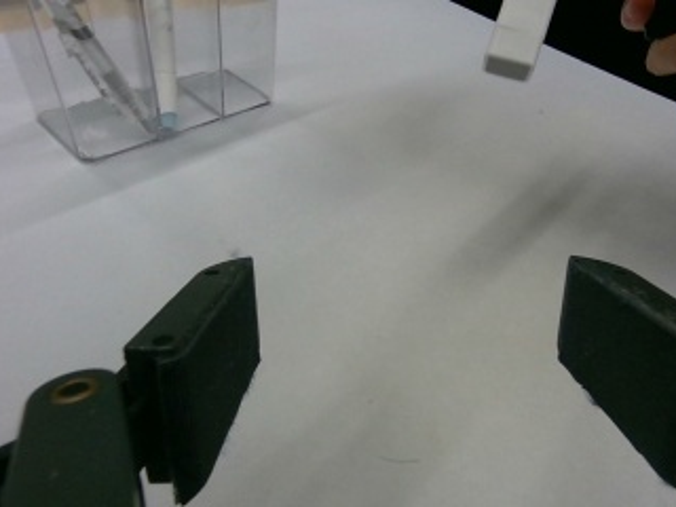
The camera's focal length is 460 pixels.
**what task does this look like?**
Possibly handing the gripper a white stick-like object

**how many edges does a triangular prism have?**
A triangular prism has nine edges.

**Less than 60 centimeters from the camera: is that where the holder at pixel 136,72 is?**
yep

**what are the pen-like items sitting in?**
They're standing in a clear plastic container with compartments.

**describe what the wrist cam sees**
Two dark gripper jaws are open over a white surface, with a clear divided container holding slim items at the upper left and a white bar-shaped object near someone's fingers at the upper right.

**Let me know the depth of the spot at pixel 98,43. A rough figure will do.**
around 21 centimeters

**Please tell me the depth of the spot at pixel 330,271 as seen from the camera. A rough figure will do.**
around 21 centimeters

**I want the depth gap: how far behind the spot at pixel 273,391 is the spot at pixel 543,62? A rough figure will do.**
around 27 centimeters

